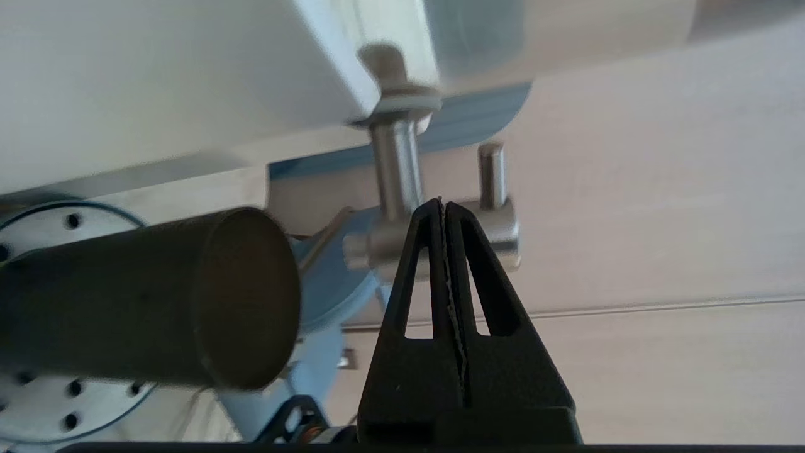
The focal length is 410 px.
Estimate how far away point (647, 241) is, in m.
0.996
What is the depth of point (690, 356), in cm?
105.7
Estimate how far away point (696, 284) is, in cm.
100.0
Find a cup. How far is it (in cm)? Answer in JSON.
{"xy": [158, 296], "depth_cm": 15.4}
